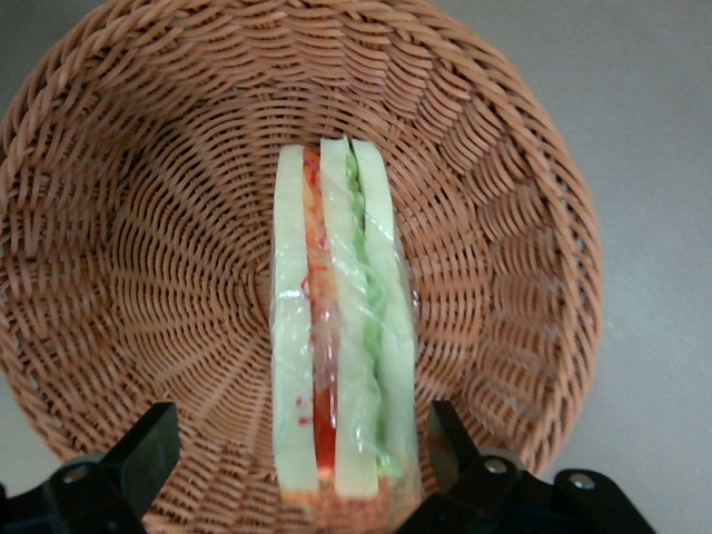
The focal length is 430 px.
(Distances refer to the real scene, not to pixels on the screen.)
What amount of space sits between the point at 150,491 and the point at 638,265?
24.3 cm

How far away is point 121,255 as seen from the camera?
24.2cm

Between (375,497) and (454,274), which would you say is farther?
(454,274)

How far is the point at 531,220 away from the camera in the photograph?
0.190 m

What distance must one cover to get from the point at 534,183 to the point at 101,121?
197 mm

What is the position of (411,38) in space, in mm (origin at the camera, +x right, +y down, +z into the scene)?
(21, -94, 172)

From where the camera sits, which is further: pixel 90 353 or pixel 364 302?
pixel 90 353

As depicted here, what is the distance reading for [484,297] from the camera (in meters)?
0.227

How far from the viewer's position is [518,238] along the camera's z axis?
0.654ft

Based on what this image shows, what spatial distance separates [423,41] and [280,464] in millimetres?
165

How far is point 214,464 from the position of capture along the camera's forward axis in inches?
10.29

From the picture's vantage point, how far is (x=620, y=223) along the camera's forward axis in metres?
0.225

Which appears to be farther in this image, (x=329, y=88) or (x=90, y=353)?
(x=90, y=353)

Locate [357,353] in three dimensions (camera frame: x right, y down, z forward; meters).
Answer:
(0.000, 0.027, 0.147)

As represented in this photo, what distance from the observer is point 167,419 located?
0.455 ft

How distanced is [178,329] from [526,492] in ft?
0.697

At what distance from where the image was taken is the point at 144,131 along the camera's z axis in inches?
8.52

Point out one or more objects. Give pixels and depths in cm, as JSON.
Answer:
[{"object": "sandwich", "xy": [342, 367], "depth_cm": 14.5}, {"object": "basket", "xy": [145, 223], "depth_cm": 23.6}]
